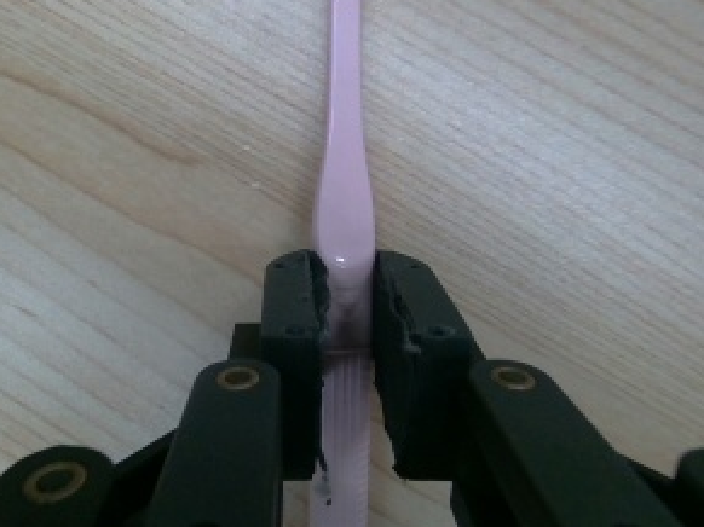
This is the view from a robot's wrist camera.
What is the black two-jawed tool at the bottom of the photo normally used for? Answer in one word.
Gripping

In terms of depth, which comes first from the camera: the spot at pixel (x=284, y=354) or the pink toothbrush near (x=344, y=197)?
The spot at pixel (x=284, y=354)

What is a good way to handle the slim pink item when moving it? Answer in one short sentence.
Hold it steadily by its thicker handle without squeezing too hard.

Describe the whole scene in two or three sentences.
A slim, pale pink plastic handle, which looks like part of a toothbrush, is between the two black jaws of a gripper. The handle has a smooth, narrow upper part and a ribbed lower part. Behind it is a light wood-grain surface with nothing else on it.

